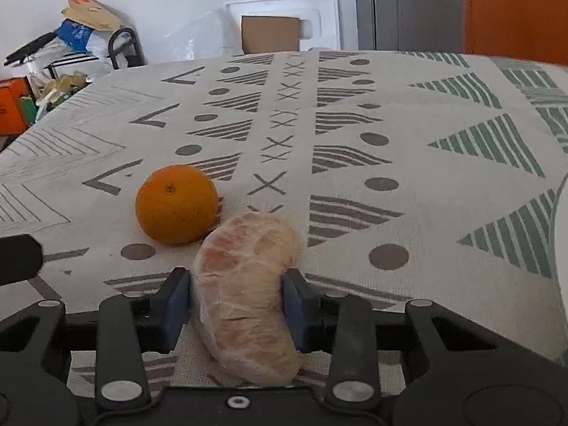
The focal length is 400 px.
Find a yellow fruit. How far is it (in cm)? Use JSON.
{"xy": [178, 200], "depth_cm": 18.8}
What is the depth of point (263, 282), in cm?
12.3
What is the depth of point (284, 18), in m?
1.461
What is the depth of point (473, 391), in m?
0.050
